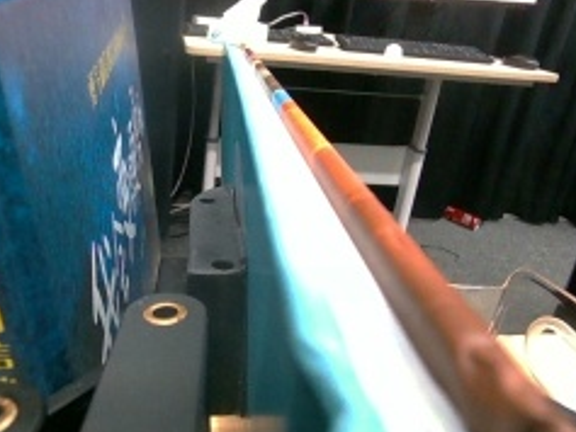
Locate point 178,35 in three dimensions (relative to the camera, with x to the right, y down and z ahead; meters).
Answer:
(-0.293, -0.485, 1.368)

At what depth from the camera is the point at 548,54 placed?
2.234m

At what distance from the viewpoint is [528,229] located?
2468 mm

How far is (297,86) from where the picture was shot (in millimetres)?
1854

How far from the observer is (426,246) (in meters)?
2.144

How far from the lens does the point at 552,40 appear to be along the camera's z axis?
2219 millimetres

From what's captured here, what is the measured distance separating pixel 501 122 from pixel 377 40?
0.944 m

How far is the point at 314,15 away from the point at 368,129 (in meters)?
0.453

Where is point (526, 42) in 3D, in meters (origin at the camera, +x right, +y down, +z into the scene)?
(0.912, -0.678, 2.179)

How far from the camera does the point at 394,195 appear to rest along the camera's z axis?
2.255 m

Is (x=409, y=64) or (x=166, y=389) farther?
(x=409, y=64)

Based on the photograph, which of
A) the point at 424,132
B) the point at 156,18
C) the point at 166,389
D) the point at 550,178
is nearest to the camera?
the point at 166,389

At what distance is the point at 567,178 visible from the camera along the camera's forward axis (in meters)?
2.516

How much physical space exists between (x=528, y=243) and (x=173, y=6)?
1.736 metres

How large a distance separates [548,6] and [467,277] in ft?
3.694

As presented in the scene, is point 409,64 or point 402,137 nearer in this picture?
point 409,64

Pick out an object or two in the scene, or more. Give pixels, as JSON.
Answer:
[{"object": "blue hardback", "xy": [10, 180]}]

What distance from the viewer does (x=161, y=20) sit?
138.1 cm
